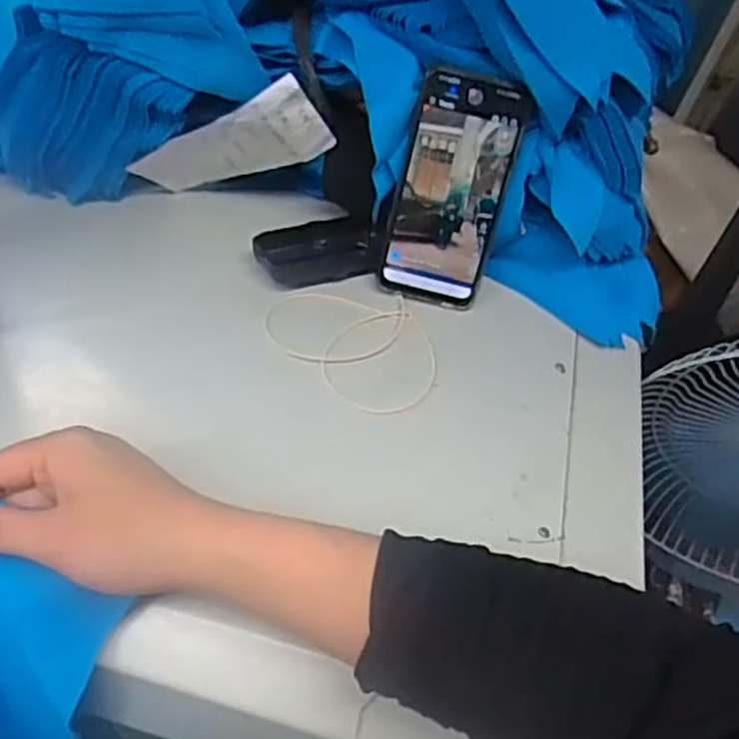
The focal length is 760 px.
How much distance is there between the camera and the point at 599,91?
0.51 m

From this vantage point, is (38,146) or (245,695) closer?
(245,695)

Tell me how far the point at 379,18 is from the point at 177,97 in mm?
154

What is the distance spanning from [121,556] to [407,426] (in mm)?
216

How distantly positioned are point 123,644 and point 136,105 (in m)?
0.37

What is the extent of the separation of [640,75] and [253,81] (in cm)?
26.7

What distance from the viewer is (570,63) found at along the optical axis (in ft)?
1.65

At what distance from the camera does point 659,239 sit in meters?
2.06

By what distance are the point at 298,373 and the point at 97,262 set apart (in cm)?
18.2

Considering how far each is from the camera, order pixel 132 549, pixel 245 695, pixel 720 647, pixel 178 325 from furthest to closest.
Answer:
pixel 720 647 > pixel 178 325 > pixel 245 695 > pixel 132 549

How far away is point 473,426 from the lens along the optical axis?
50.1 centimetres

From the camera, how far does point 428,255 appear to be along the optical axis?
569 millimetres

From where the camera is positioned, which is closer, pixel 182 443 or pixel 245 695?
pixel 245 695

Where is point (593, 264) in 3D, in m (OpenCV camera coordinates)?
(0.179, -0.084, 0.606)

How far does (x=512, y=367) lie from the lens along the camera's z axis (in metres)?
0.55

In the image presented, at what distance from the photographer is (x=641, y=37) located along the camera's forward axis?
884 mm

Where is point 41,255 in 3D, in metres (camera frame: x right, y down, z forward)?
(-0.241, -0.084, 0.558)

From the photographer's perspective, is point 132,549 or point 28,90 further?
point 28,90

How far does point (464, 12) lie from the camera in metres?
0.51

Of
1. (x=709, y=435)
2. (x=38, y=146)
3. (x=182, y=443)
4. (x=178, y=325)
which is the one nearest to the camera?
(x=182, y=443)

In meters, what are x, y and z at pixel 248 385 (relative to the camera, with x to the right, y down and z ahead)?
(-0.079, 0.011, 0.497)

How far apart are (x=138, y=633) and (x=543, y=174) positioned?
407mm

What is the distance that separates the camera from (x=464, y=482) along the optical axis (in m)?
0.47
